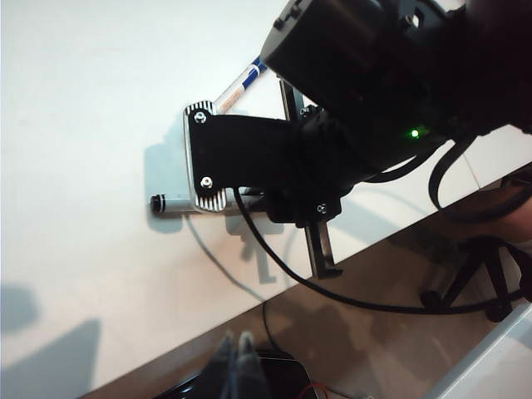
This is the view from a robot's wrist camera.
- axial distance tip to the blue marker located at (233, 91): 34 centimetres
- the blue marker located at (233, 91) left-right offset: Left by 4 centimetres
